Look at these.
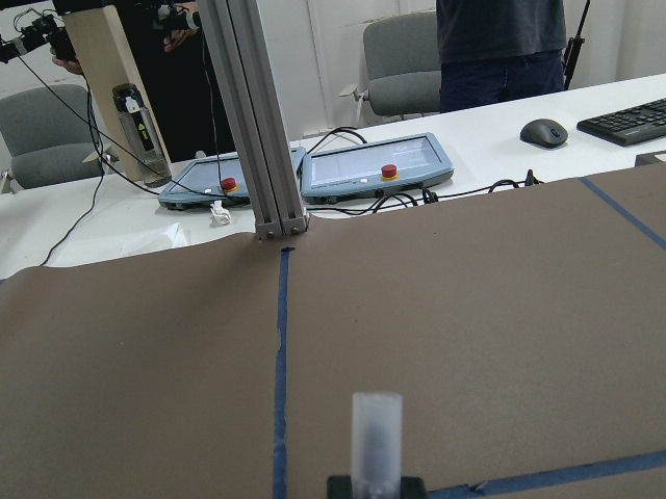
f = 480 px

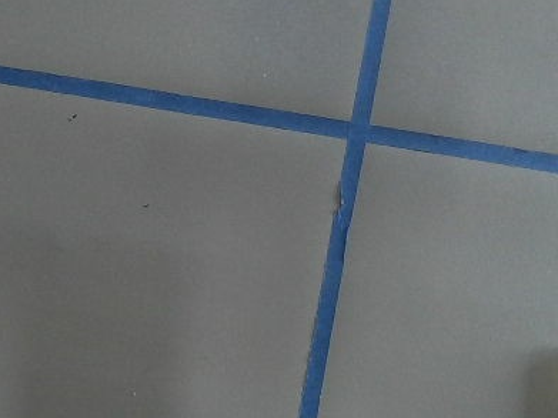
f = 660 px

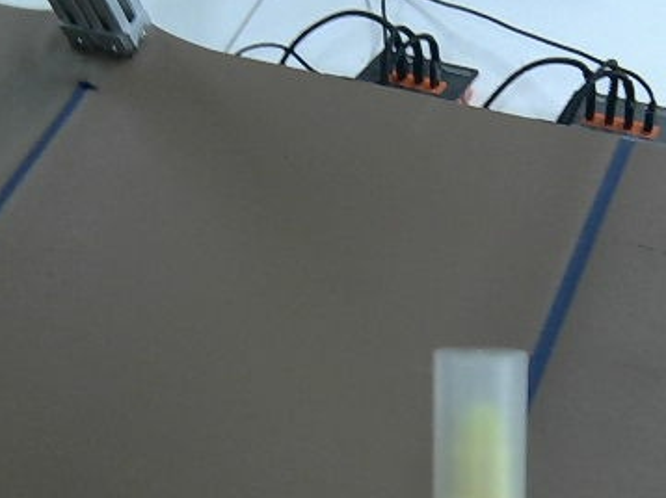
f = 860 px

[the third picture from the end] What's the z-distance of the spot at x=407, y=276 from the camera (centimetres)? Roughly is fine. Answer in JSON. {"result_cm": 52}
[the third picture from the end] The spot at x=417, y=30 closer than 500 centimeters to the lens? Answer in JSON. {"result": true}
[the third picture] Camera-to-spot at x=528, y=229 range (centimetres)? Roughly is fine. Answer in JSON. {"result_cm": 56}
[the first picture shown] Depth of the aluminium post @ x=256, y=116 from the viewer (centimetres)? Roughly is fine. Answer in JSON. {"result_cm": 54}
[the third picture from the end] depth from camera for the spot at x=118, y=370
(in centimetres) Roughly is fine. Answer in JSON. {"result_cm": 47}
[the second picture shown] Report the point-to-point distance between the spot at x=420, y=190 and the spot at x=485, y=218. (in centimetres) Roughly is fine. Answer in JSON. {"result_cm": 4}
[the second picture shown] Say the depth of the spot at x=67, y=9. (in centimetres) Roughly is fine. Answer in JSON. {"result_cm": 37}
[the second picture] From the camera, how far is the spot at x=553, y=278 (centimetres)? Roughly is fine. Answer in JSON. {"result_cm": 38}
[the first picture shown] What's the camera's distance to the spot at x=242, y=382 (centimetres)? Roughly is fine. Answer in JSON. {"result_cm": 42}
